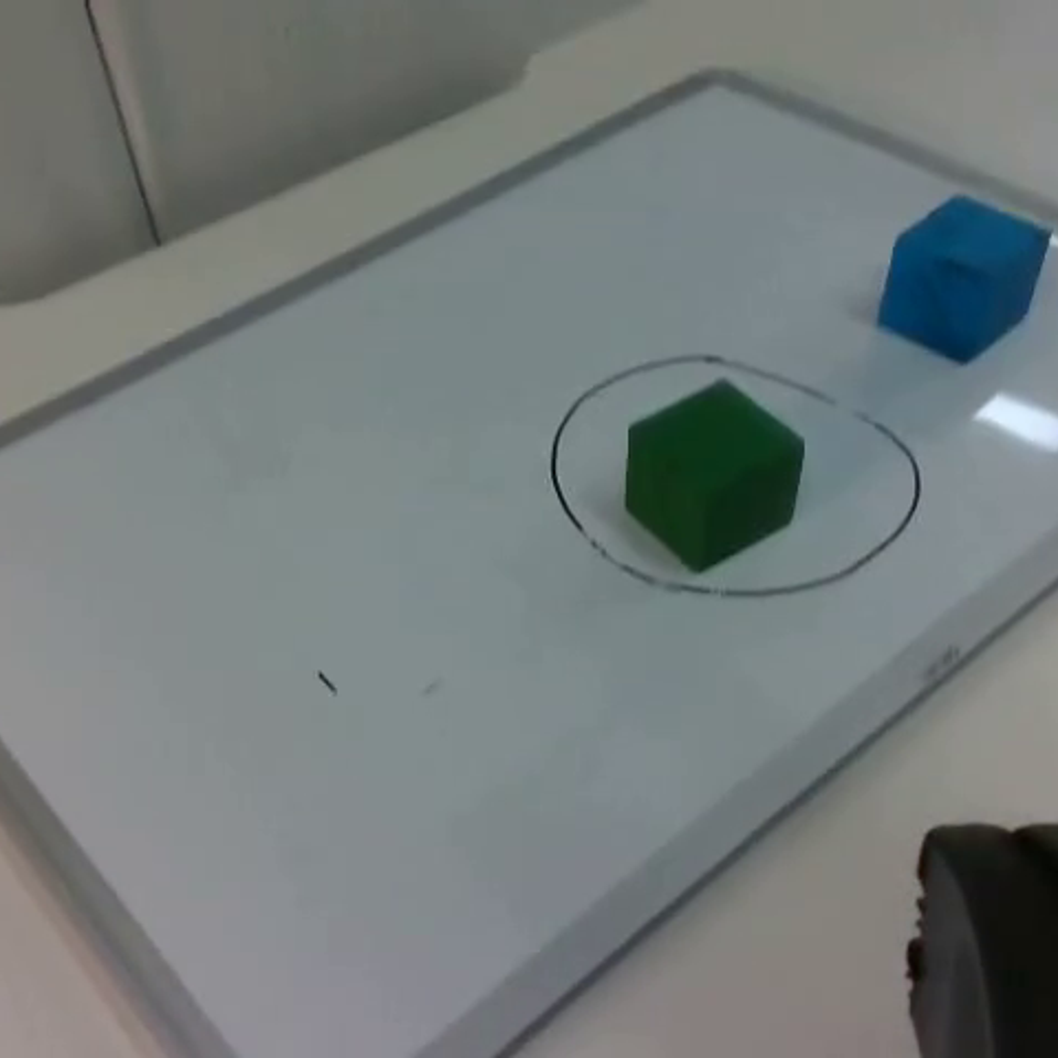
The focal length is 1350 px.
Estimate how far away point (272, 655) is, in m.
0.534
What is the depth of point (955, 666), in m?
0.509
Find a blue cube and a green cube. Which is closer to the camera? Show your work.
Blue cube: at (959, 274), depth ≈ 60.4 cm
Green cube: at (713, 472), depth ≈ 51.6 cm
Compare the depths: 51.6 < 60.4
Closer: green cube
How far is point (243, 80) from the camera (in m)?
0.792
